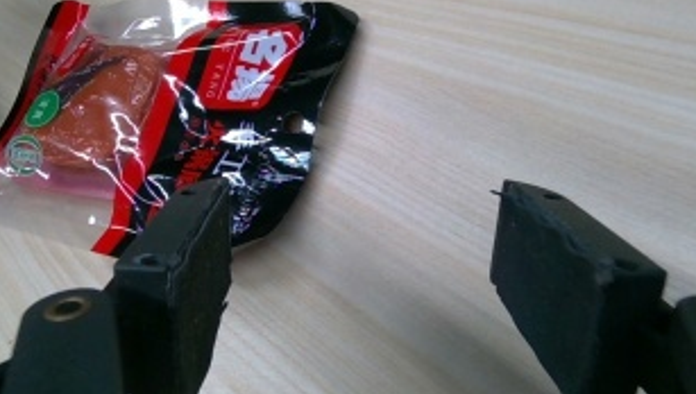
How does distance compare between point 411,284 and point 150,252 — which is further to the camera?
point 411,284

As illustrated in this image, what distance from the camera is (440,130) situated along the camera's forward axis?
164 mm

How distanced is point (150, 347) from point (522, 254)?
0.208 ft

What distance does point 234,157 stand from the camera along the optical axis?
16.8 cm

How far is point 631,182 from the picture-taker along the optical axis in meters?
0.140

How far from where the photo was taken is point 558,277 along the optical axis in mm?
79

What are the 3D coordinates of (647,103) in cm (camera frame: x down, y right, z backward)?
(-2.8, 8.7, -14.9)

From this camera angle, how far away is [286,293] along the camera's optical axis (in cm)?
15.3

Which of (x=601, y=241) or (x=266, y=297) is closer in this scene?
(x=601, y=241)

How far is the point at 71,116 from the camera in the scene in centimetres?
18.3

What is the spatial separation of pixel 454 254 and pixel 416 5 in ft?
0.337

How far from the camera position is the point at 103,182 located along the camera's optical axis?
6.92 inches

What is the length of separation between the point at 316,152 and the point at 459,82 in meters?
0.055

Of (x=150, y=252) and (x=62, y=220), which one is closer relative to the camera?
(x=150, y=252)

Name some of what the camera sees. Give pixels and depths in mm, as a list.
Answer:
- packet [153, 127]: 178 mm

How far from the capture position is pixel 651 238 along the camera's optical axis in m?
0.133

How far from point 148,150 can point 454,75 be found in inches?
4.43

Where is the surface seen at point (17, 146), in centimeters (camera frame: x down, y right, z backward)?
(-2.0, -13.2, -18.6)
